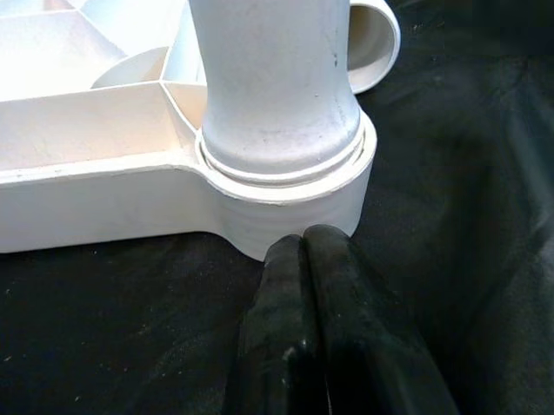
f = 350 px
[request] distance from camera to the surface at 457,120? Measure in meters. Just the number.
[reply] 0.184
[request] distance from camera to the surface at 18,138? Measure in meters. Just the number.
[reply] 0.149
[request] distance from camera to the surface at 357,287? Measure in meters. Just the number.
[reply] 0.063
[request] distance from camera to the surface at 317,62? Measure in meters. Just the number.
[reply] 0.081
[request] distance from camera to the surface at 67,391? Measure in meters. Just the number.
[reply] 0.108
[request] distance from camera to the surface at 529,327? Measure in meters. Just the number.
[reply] 0.104
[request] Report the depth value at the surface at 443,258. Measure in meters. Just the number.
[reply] 0.124
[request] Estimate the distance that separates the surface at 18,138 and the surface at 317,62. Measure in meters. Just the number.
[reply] 0.137
